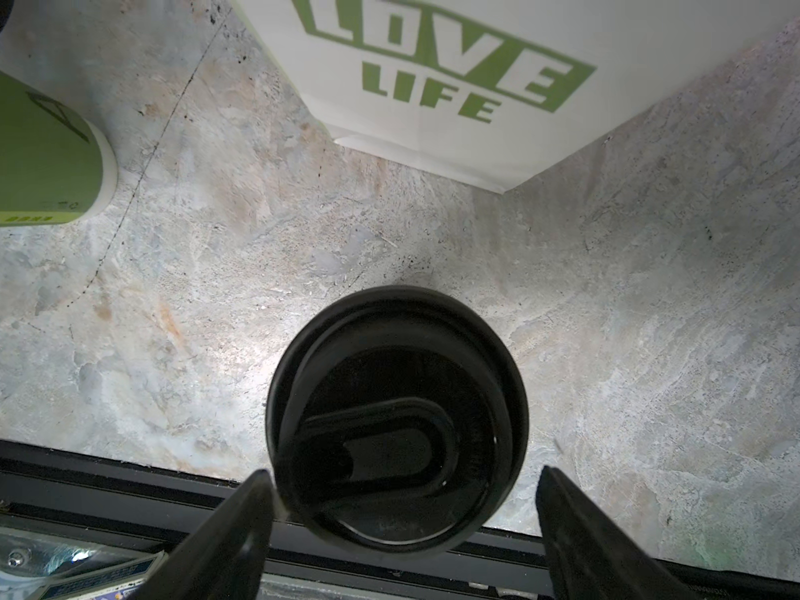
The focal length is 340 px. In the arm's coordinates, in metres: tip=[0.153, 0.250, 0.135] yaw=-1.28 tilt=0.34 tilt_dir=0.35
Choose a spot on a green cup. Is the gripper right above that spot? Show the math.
Green cup: at (12, 163)
Going straight down, the gripper lands at: (401, 472)
Gap right in the image ≈ -0.170 m
Gap up in the image ≈ 0.097 m
Image right, in the arm's axes = (cos(yaw), sin(yaw)) = (cos(-1.28), sin(-1.28)) = (0.287, -0.958)
Image up, in the arm's axes = (-sin(yaw), cos(yaw)) = (0.958, 0.287)
Move = gap right × image right + gap up × image up = -0.170 × (0.287, -0.958) + 0.097 × (0.958, 0.287) = (0.044, 0.191) m
New position = tip + move = (0.153, 0.250) + (0.044, 0.191) = (0.197, 0.441) m
Distance to move = √(0.044² + 0.191²) = 0.196 m
Lined up (within 0.02 m)? 0.196 ≥ 0.02, so no
